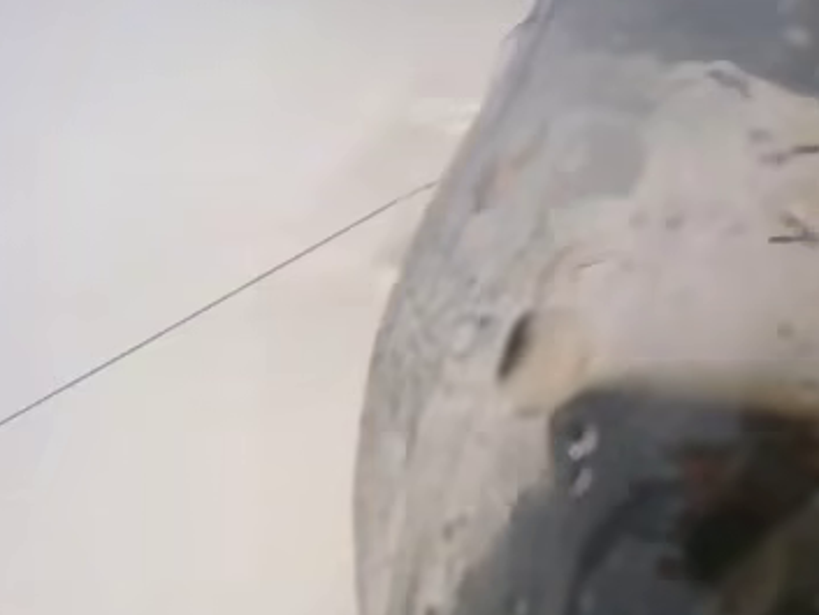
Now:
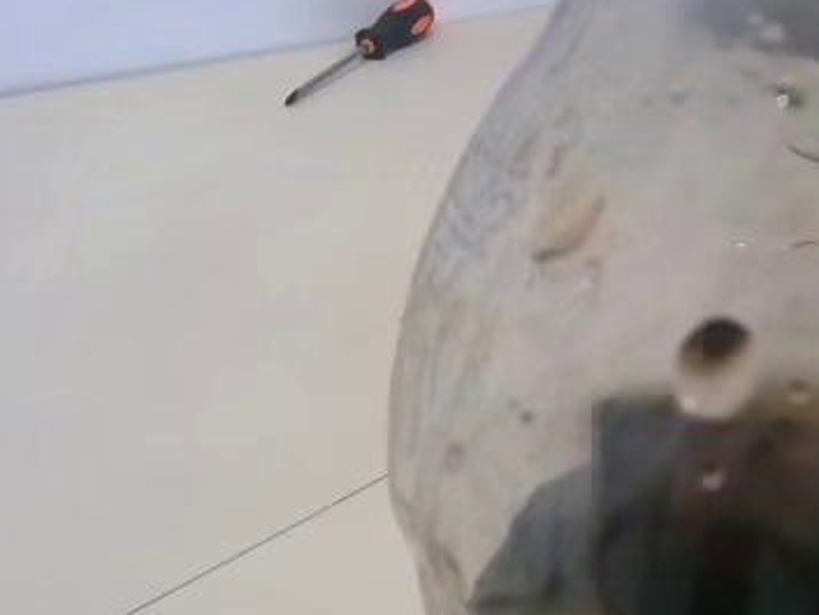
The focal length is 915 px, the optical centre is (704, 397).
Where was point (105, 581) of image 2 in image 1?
out of view
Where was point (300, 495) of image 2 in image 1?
out of view
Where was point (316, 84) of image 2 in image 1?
out of view
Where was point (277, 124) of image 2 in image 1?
out of view
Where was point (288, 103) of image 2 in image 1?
out of view
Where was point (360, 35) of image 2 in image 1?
out of view
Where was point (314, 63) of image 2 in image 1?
out of view
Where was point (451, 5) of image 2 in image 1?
out of view
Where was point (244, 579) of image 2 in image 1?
out of view
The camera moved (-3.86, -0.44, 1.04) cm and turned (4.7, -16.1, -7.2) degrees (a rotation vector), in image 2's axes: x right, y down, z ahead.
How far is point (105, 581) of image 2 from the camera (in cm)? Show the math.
In image 1: out of view, so can't triangulate
Depth by eye ≈ 22.9 cm
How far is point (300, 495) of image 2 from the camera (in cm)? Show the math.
In image 1: out of view, so can't triangulate
Depth by eye ≈ 26.1 cm
